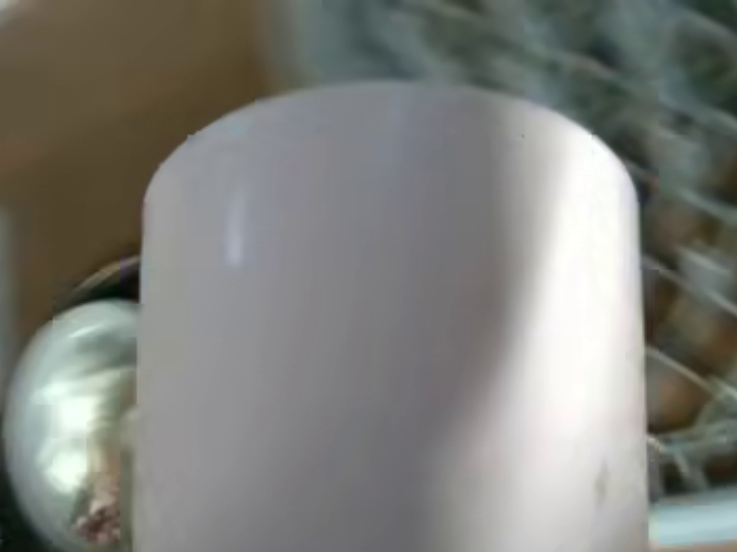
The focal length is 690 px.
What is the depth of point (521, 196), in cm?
7.0
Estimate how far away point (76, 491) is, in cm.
51.6
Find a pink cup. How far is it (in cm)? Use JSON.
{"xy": [390, 401], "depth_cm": 6.4}
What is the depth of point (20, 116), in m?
0.588
